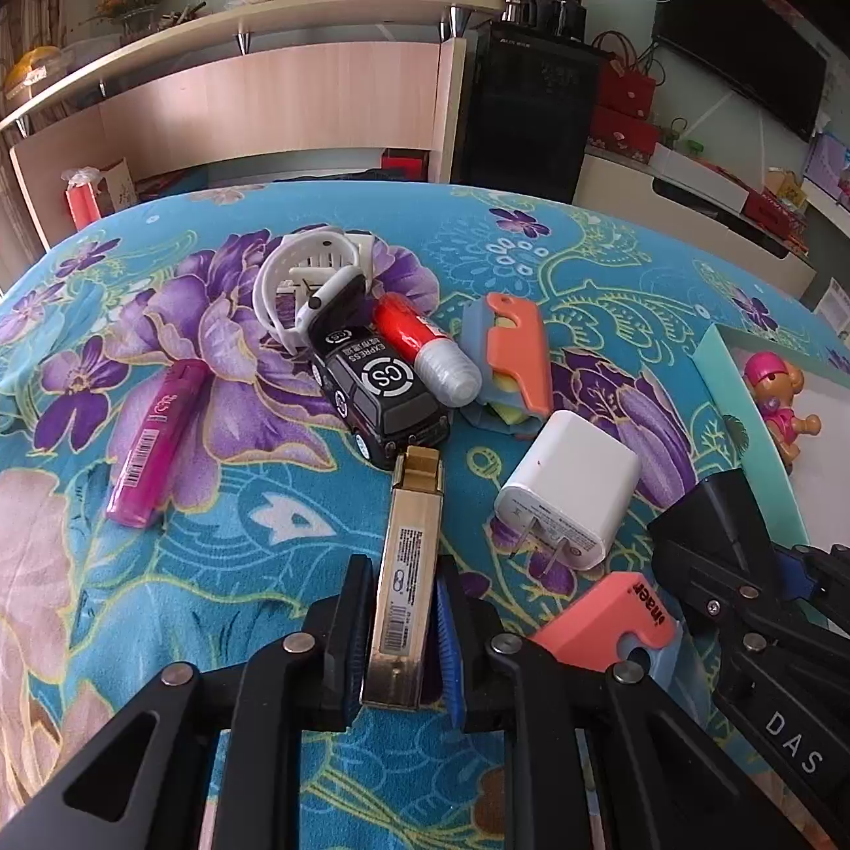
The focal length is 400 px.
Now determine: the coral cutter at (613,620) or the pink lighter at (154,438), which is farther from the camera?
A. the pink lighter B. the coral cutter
A. the pink lighter
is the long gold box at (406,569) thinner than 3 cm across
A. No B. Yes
B. Yes
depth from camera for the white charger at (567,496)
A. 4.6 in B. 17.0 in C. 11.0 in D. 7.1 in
A. 4.6 in
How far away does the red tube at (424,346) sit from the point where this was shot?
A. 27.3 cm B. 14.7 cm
B. 14.7 cm
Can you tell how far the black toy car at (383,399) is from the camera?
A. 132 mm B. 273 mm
A. 132 mm
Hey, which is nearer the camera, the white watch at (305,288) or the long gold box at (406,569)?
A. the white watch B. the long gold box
B. the long gold box
